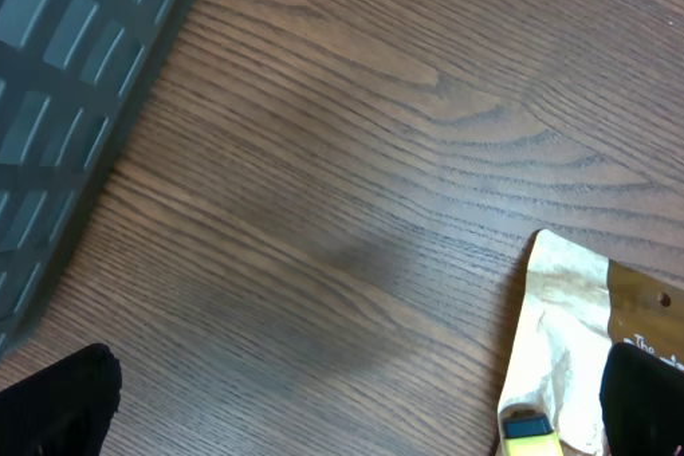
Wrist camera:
gripper lateral delta to the beige pouch at (596,306) (cm) ... 13 right
the beige pouch at (596,306) offset from the jaw tips along pointing direction (cm) ... 11
